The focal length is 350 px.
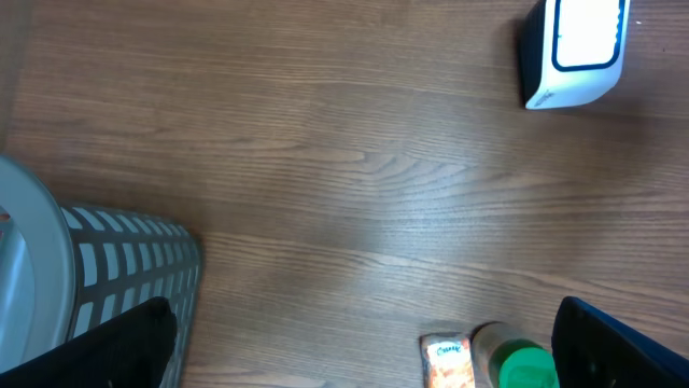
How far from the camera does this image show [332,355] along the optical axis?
42.9cm

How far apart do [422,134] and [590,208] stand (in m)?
0.229

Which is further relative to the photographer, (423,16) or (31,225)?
(423,16)

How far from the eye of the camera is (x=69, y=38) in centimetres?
46.7

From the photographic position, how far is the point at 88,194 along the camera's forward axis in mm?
451

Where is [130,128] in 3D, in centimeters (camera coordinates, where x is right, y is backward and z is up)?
(-28.2, -45.6, 8.7)

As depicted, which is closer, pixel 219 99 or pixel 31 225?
pixel 31 225

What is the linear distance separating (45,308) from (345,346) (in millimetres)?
325

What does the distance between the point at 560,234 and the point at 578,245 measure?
26 mm

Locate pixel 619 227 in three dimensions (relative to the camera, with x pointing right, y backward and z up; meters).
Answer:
(0.341, -0.431, -0.041)

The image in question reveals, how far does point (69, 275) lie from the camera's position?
17.1 centimetres

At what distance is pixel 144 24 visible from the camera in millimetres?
466

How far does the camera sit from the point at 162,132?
0.454 metres

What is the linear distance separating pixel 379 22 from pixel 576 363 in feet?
1.511

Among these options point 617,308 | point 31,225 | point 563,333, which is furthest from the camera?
point 617,308

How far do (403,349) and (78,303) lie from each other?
0.343 metres

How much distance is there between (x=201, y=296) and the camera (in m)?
0.438

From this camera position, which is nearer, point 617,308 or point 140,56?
point 617,308

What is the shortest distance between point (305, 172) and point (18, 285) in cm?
34.6

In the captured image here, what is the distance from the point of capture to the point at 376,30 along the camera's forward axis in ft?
1.499

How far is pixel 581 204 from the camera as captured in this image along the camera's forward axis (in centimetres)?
43.4

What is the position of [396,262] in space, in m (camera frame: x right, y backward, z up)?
(0.063, -0.435, -0.084)

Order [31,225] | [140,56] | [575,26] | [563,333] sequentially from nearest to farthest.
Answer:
[563,333]
[31,225]
[575,26]
[140,56]
